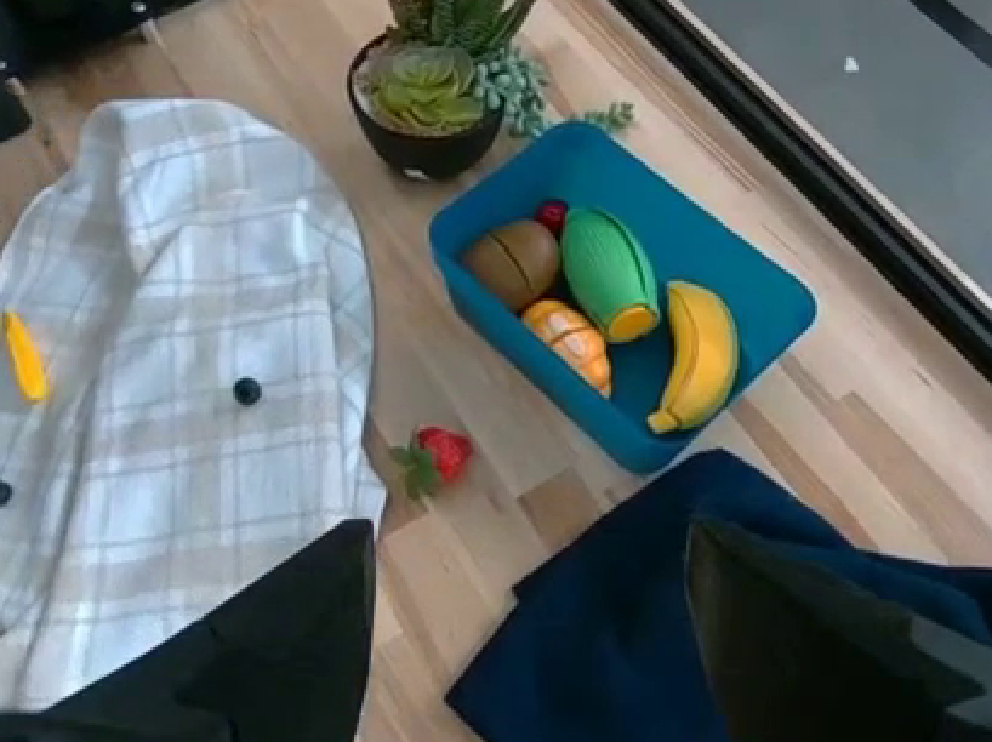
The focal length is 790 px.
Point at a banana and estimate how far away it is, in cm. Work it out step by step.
Position in the image: (702, 379)
Opposite edges: (674, 358), (736, 367)
Apparent span = √((736 − 674)² + (367 − 358)²) = 63 px
Real span ≈ 3.4 cm
Depth = focal length × real span ÷ apparent span = 790 × 3.4 ÷ 63 = 42.6 cm
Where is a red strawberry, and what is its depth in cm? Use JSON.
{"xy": [551, 212], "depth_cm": 49.0}
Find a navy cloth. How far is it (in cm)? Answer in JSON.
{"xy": [583, 692], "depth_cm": 39.1}
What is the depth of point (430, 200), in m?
0.53
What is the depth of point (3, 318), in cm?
48.3
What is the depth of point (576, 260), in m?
0.46
